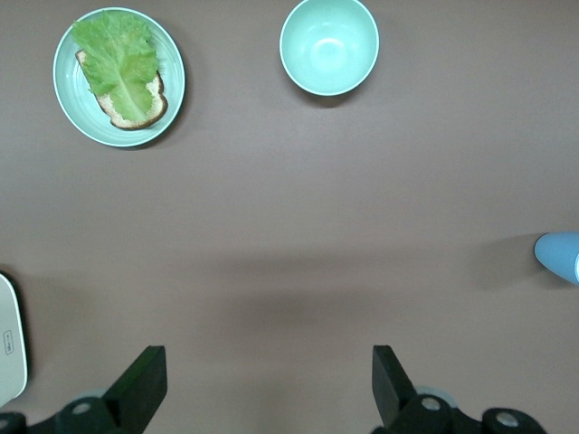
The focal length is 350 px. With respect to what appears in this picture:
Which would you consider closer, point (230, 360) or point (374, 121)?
point (374, 121)

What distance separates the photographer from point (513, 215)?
548mm

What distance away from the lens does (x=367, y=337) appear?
1.914ft

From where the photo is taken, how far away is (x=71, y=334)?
0.605m

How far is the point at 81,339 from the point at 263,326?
0.320 meters

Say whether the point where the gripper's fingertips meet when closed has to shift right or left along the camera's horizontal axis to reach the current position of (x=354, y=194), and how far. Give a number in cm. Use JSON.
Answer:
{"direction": "right", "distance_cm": 10.8}

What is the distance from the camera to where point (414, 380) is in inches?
23.24

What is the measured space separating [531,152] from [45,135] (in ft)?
2.515

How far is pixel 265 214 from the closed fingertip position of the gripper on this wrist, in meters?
0.406

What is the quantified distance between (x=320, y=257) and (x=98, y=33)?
473mm

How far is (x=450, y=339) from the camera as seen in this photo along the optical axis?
578mm

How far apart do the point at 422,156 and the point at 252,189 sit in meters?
0.270

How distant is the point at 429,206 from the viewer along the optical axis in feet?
1.807

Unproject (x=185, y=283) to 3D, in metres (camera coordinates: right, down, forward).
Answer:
(-0.177, 0.104, 0.584)

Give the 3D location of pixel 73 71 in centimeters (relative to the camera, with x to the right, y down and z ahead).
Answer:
(-33.8, -23.1, 53.8)

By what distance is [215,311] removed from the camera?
23.15 inches

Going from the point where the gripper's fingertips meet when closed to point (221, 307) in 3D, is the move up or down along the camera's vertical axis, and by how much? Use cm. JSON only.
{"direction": "down", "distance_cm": 8.3}

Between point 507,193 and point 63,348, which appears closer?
point 507,193

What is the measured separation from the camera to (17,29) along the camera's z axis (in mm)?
541

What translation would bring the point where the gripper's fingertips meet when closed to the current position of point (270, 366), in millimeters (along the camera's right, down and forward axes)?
(-28, 187, 433)

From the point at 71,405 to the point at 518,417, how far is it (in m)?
0.127

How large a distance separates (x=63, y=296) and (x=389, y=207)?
22.32 inches

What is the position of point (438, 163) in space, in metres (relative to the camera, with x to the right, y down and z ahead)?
(0.226, -0.090, 0.541)

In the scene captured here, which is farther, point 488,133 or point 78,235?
point 78,235

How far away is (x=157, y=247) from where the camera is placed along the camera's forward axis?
1.894 ft
